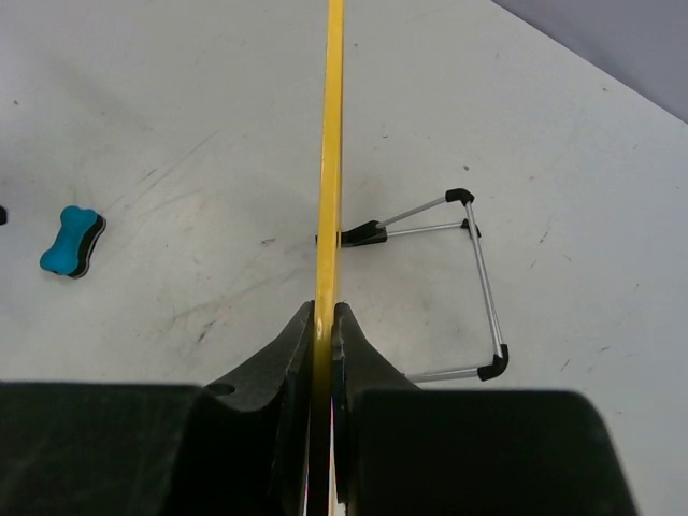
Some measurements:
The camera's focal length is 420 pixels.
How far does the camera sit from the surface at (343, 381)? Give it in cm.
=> 8.2 cm.
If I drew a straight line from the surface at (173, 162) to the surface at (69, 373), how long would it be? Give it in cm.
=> 24.2 cm.
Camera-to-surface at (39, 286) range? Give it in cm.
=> 42.9 cm.
